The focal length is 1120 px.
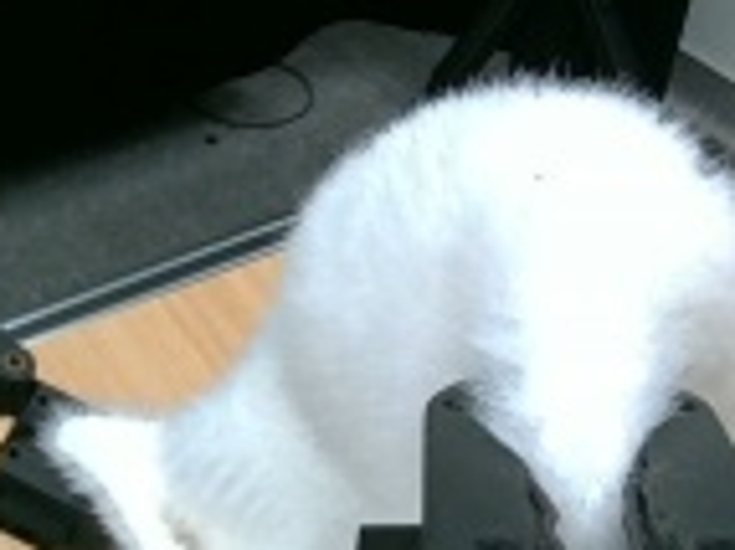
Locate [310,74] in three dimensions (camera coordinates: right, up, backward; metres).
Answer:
(-0.086, 0.324, -1.897)

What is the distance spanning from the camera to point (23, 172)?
168.4cm

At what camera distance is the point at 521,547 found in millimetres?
80

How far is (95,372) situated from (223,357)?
5.7 cm

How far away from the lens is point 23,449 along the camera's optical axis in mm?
249

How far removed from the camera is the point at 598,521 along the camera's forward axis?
95 millimetres

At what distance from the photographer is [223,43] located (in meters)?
1.76

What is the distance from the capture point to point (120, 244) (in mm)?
1561

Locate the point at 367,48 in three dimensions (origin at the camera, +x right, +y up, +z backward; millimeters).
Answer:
(7, 380, -1965)

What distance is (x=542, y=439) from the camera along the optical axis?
0.343ft

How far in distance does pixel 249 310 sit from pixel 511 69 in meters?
1.16

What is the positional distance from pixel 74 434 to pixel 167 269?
1.26m

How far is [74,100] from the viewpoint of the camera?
5.492ft

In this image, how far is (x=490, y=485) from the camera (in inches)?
3.55

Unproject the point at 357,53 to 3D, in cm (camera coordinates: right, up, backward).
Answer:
(-1.1, 36.9, -195.5)
